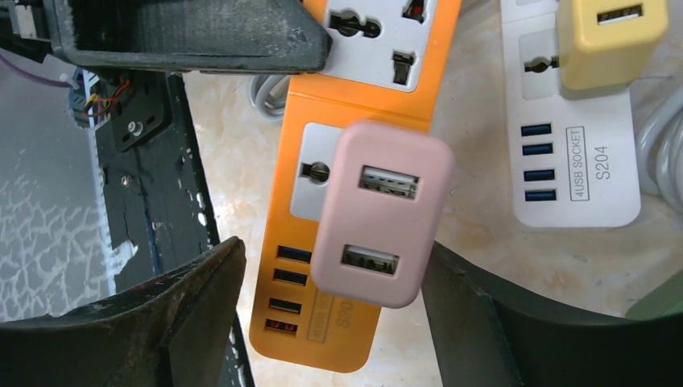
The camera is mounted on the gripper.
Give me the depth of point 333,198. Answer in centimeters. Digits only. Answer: 8.8
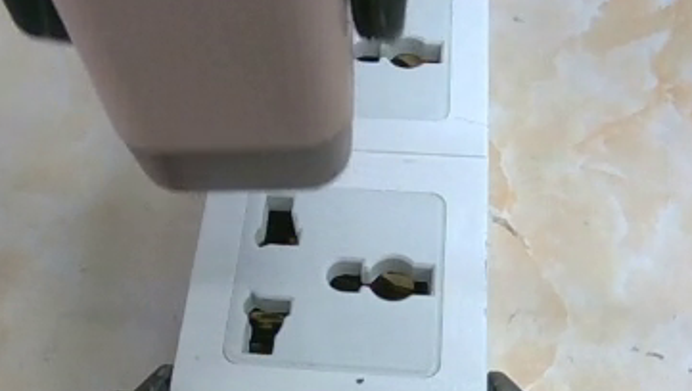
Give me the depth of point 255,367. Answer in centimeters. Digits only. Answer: 12.5
